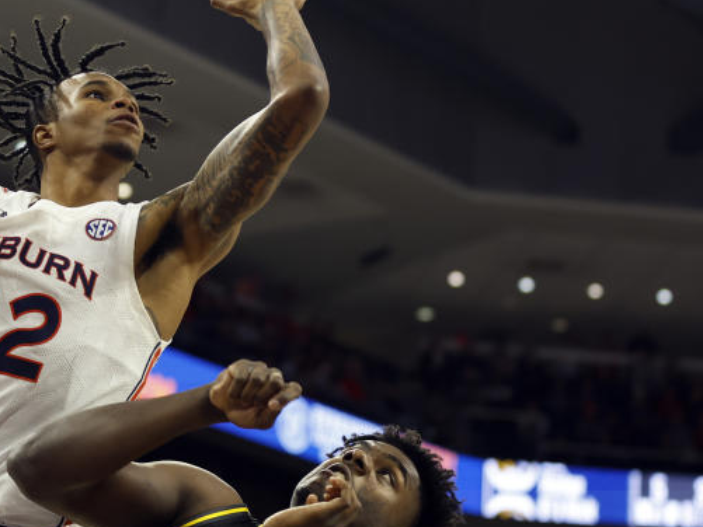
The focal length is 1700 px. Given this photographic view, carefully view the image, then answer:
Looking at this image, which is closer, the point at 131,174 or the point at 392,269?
the point at 131,174

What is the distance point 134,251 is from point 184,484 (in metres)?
0.43

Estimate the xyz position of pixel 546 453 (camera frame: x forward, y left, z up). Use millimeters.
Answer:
(17860, -2037, -1986)

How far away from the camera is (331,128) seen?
51.6ft

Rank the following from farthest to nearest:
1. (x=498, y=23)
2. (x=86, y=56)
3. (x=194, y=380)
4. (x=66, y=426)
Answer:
1. (x=498, y=23)
2. (x=194, y=380)
3. (x=86, y=56)
4. (x=66, y=426)

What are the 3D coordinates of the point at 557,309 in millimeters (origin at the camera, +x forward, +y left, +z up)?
(21714, -2622, -579)

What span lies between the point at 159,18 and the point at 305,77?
38.3 feet

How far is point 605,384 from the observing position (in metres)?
19.7

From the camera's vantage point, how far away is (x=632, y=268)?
65.9 feet

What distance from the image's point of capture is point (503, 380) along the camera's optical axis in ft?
63.4

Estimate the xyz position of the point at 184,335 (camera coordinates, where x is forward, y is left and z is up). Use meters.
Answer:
(14.91, 1.46, -0.63)

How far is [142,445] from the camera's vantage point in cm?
261

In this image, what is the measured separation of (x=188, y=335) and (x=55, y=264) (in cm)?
1215

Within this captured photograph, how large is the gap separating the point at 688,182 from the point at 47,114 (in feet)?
51.2

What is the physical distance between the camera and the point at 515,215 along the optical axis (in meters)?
18.4

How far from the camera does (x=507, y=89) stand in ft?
56.6

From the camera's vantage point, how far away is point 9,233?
3042 mm

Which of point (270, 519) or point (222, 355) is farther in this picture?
point (222, 355)

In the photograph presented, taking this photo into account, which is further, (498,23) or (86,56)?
(498,23)

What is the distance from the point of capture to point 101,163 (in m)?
3.21

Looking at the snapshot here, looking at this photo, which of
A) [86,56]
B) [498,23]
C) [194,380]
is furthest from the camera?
[498,23]

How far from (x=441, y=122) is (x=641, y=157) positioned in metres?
2.39

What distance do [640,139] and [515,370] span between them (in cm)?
312
